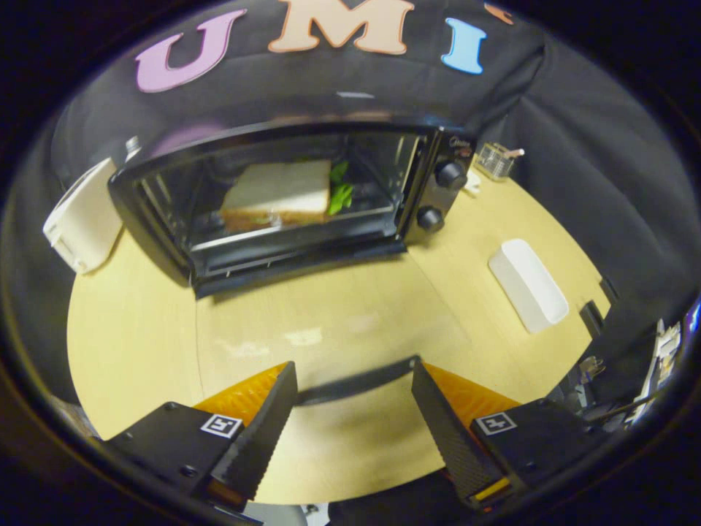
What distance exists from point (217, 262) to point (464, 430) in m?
0.285

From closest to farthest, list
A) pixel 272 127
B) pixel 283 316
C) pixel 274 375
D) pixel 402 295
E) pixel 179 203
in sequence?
1. pixel 274 375
2. pixel 272 127
3. pixel 179 203
4. pixel 283 316
5. pixel 402 295

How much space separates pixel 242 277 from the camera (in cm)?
25.5

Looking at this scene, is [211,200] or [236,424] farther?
[211,200]

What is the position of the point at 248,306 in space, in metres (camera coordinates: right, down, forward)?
(-0.121, 0.057, 0.260)

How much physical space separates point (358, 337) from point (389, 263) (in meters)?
0.126

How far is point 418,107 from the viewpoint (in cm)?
55.9

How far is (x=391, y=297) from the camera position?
0.281 m

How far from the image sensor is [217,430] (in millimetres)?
53

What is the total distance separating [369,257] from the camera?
0.293m

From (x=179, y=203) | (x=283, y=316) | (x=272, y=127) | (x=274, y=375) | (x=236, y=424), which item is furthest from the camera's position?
(x=283, y=316)

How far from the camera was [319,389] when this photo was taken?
199mm

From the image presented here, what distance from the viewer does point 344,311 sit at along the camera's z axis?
0.265 metres

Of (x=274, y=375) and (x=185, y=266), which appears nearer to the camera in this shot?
(x=274, y=375)

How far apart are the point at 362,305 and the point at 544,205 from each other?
980 millimetres

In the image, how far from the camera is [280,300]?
0.270 meters

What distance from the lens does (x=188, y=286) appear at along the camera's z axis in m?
0.231

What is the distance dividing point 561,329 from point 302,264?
392mm

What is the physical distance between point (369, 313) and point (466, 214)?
0.999 feet

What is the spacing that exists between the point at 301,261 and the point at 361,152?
0.696 ft

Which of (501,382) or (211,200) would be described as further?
(211,200)

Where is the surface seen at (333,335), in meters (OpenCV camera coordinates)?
(-0.019, 0.088, 0.244)

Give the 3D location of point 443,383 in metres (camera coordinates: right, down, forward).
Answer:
(0.049, 0.074, 0.106)
